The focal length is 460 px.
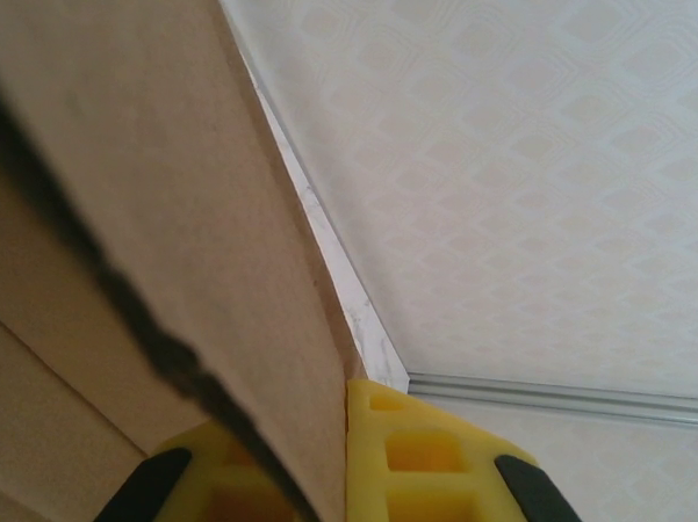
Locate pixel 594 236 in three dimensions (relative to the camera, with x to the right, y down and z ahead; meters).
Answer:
(0.231, -0.024, 0.432)

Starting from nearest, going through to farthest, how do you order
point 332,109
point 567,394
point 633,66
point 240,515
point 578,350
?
point 240,515, point 633,66, point 332,109, point 578,350, point 567,394

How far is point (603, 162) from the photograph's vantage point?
0.363m

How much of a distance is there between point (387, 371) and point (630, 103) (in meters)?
0.451

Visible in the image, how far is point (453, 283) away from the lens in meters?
0.556

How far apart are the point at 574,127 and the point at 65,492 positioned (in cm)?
38.7

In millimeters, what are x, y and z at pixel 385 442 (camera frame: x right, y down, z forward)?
(5, 28, 69)

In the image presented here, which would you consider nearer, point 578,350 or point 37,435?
point 37,435

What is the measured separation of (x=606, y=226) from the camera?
418 mm

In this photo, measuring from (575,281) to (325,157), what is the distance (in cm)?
30.0

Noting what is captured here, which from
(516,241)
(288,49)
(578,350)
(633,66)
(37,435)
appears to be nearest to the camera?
(37,435)

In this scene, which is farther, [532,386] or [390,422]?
[532,386]

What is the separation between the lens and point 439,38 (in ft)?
1.035

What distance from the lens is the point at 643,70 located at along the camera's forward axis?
29.8cm

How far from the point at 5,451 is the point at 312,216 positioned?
29.6 centimetres

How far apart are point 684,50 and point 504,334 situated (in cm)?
41.4

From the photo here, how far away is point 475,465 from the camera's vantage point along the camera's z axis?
61 millimetres

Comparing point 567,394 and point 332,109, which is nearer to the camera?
point 332,109

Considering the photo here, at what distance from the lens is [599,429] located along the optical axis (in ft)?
2.284

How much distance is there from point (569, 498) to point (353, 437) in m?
0.733

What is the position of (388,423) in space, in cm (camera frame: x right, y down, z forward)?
(0.6, 2.6, 7.2)

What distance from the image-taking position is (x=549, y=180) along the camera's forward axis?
39.1cm

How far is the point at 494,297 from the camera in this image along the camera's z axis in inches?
22.06
